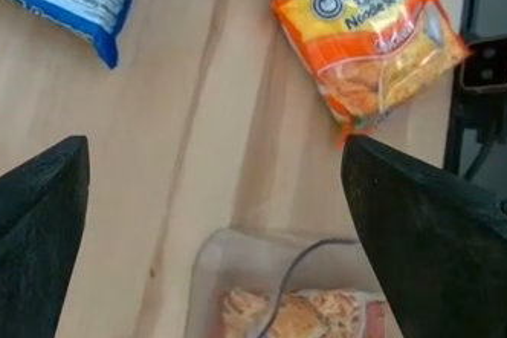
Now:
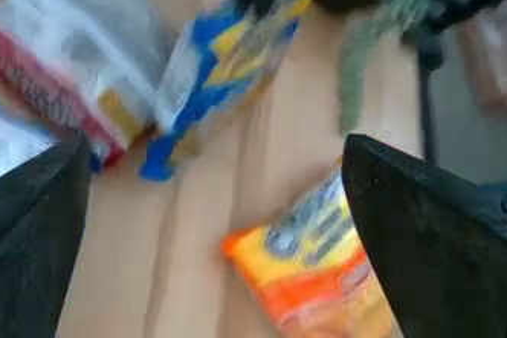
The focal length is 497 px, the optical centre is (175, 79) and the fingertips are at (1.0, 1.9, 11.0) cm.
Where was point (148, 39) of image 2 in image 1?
out of view
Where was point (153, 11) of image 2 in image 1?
out of view
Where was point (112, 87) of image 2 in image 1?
out of view
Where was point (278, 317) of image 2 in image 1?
[317, 69]
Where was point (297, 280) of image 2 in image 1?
[338, 38]
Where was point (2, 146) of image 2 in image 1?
out of view
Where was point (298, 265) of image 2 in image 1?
[341, 25]
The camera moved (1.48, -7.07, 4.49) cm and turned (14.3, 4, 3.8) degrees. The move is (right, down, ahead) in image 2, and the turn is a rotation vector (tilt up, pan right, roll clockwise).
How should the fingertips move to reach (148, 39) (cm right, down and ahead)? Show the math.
Match in image 1: out of view, so can't triangulate
Estimated depth ≈ 30.8 cm
Right of the camera = (x − centre x) × depth / focal length = (148 − 175) × 30.8 / 497 = -1.7 cm
Down from the camera = (y − centre y) × depth / focal length = (39 − 79) × 30.8 / 497 = -2.5 cm
From the fingertips = (right, down, depth) − fingertips = (-1.7, -2.5, 30.8) − (1.0, 1.9, 11.0) = (-2.7, -4.4, 19.8) cm
Would the fingertips close on that exact spot? no
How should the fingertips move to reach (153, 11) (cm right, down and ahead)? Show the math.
Match in image 1: out of view, so can't triangulate
Estimated depth ≈ 32.0 cm
Right of the camera = (x − centre x) × depth / focal length = (153 − 175) × 32.0 / 497 = -1.4 cm
Down from the camera = (y − centre y) × depth / focal length = (11 − 79) × 32.0 / 497 = -4.4 cm
From the fingertips = (right, down, depth) − fingertips = (-1.4, -4.4, 32.0) − (1.0, 1.9, 11.0) = (-2.4, -6.3, 21.0) cm
Would the fingertips close on that exact spot? no
